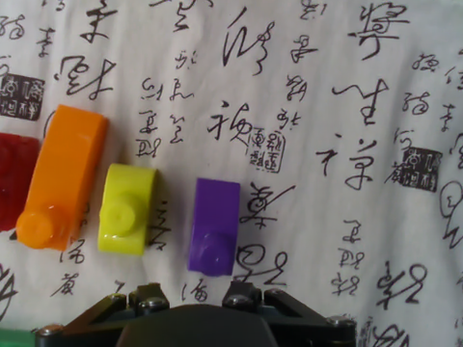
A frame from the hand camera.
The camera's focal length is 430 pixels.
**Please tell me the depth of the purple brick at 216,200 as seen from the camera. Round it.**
30 centimeters

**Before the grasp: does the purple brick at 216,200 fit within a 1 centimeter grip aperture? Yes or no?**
no

